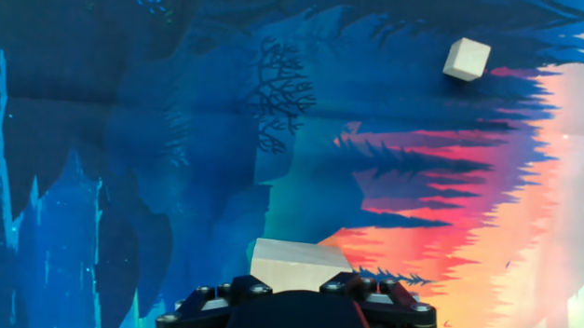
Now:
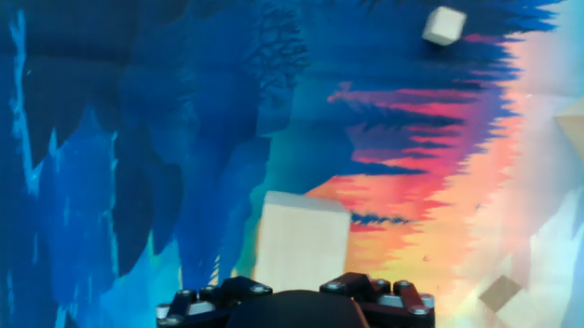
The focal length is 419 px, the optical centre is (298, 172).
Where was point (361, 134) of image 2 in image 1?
[372, 181]
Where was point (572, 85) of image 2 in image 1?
out of view
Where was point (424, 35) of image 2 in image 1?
[444, 70]
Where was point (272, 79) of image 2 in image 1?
[271, 120]
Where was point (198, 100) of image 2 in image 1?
[190, 143]
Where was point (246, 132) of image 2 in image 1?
[242, 179]
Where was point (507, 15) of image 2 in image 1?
[539, 46]
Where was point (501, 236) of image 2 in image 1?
[536, 297]
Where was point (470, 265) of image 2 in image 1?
out of view
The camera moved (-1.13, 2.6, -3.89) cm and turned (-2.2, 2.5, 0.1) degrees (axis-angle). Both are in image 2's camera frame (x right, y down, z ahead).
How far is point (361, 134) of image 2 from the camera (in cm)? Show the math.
Same point in image 1: (372, 181)
Lens distortion: small
Corrected for the turn = (372, 181) rotated by (2.2, -2.5, -0.1) degrees = (353, 165)
Disparity in y = 165 - 134 = 31 px
Pixels from centre = 165 - 172 = -7 px
Depth = (focal length · move down - pixels from centre · move ahead) / disparity = (419 · 2.6 - (-7) · (-3.89)) / 31 = (1089.4 - 27.23) / 31 = 1062.17 / 31 = 34.3 cm
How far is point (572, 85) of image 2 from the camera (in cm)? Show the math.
Same point in image 1: out of view, so can't triangulate
Estimated depth ≈ 34.9 cm
